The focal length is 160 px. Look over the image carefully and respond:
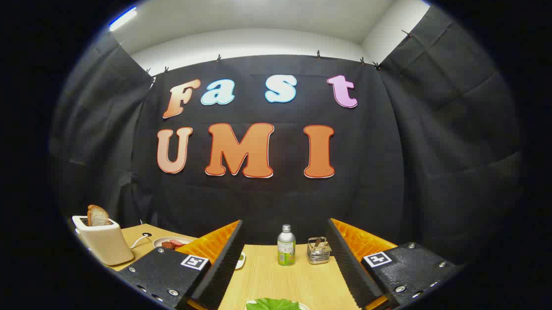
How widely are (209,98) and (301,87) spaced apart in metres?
0.594

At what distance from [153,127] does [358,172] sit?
1.388 meters

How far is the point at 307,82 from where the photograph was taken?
0.946 metres

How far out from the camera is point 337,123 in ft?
2.872

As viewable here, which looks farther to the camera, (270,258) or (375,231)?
(375,231)

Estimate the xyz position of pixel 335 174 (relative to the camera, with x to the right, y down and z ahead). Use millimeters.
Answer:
(311, 115, 808)

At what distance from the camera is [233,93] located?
0.938 meters

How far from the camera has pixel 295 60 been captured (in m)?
1.009

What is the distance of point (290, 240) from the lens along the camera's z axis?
431mm

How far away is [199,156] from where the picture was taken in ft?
2.776

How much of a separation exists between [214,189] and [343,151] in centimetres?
73.4

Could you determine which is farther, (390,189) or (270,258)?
(390,189)

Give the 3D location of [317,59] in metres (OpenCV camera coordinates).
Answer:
(0.306, -0.848, 1.014)

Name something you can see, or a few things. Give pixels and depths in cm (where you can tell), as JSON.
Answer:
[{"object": "wooden table", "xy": [266, 277]}, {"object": "plate", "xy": [159, 241]}, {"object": "small bottle", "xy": [286, 245], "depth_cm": 42.3}, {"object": "cream toaster", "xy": [104, 240]}, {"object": "metal wire holder", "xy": [318, 250]}]

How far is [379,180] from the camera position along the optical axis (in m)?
0.762

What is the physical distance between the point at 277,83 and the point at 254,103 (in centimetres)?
22.7

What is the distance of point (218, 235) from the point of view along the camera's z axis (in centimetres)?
11.0

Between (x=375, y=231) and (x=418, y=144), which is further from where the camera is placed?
(x=375, y=231)
